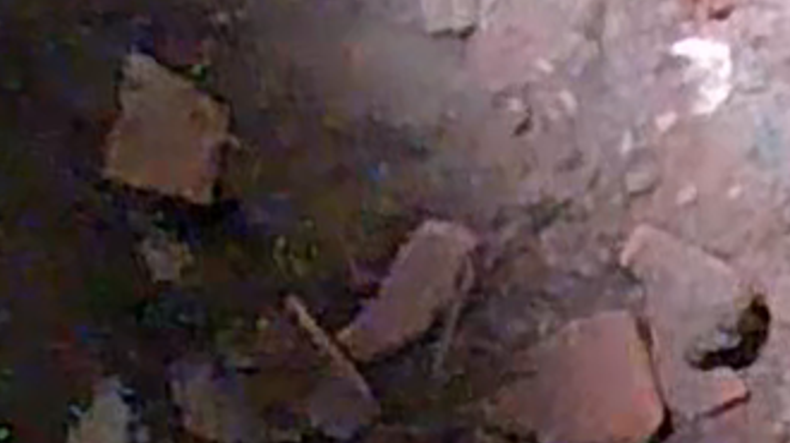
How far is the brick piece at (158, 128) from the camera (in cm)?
103.8
